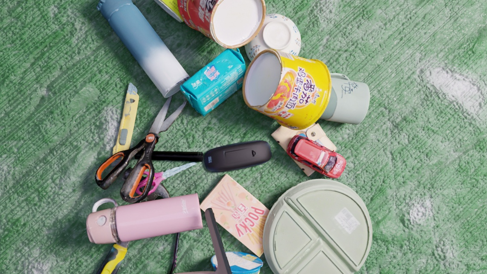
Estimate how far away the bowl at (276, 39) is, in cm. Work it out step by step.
Edge pixels: (244, 45), (301, 45)
Actual size parallel to the image plane ≈ 11.0 cm
Apparent size = 301 - 244 = 57 px
Focal length ≈ 390 px
Distance = focal length · actual size / apparent size = 390 · 11.0 / 57 = 75.3 cm
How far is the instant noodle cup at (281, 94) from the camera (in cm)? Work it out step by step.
Edge pixels: (243, 80), (329, 100)
Actual size parallel to the image plane ≈ 16.0 cm
Apparent size = √((329 - 243)² + (100 - 80)²) = 88 px
Distance = focal length · actual size / apparent size = 390 · 16.0 / 88 = 70.9 cm
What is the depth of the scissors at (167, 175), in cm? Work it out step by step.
Edge pixels: (147, 194), (196, 162)
Actual size parallel to the image plane ≈ 11.1 cm
Apparent size = √((196 - 147)² + (194 - 162)²) = 59 px
Distance = focal length · actual size / apparent size = 390 · 11.1 / 59 = 73.4 cm
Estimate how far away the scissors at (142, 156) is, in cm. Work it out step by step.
Edge pixels: (186, 101), (100, 187)
Actual size parallel to the image plane ≈ 22.9 cm
Apparent size = √((186 - 100)² + (187 - 101)²) = 122 px
Distance = focal length · actual size / apparent size = 390 · 22.9 / 122 = 73.2 cm
